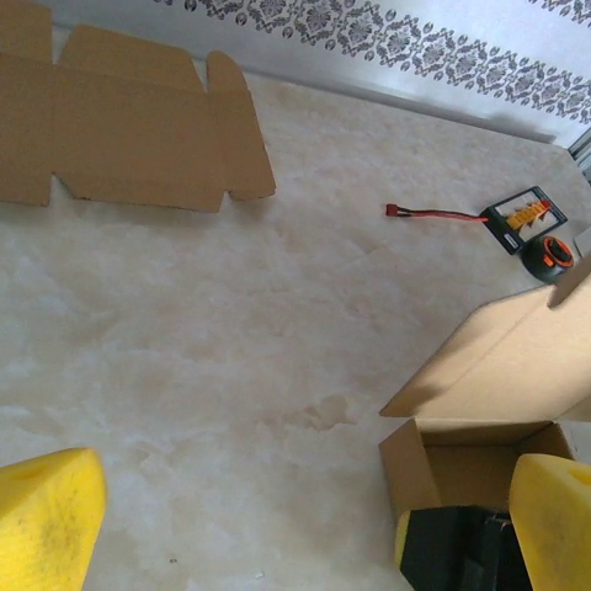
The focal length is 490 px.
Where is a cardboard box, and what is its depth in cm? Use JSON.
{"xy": [122, 120], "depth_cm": 46.0}
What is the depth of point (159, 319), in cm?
37.5
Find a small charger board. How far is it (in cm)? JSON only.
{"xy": [527, 214], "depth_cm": 63.0}
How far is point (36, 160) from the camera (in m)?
0.401
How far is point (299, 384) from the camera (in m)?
0.393
